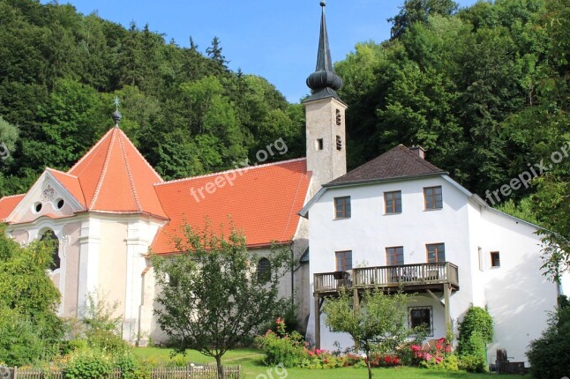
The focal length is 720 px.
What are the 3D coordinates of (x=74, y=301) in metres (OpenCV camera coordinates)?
(-10.30, 5.51, 34.68)

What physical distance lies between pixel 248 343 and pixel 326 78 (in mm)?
15128

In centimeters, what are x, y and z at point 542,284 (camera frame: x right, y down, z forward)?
(1022, 378, 2880)

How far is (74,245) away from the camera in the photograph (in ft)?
116

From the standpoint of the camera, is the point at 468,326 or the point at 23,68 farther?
the point at 23,68

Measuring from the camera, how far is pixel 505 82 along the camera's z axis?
1824 inches

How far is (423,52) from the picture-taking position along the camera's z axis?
176 ft

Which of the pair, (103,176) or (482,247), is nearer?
(482,247)

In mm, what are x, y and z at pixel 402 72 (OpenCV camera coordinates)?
(8239, -8184, 50633)

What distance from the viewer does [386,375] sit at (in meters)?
22.6

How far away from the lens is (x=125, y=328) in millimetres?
34343

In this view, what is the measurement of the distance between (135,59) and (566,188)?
60.6 meters

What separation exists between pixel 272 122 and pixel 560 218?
161 ft

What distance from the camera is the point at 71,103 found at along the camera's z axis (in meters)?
58.1

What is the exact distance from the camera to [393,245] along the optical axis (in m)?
29.3

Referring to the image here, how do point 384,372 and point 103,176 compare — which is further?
point 103,176

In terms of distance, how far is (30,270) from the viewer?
29.6 m

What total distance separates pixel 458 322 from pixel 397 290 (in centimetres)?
273

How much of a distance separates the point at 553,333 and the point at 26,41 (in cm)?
5446

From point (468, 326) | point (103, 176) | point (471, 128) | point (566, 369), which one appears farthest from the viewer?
point (471, 128)

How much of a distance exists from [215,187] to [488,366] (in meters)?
18.3

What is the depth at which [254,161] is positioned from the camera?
5909 cm

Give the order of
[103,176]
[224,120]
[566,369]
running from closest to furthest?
[566,369] < [103,176] < [224,120]
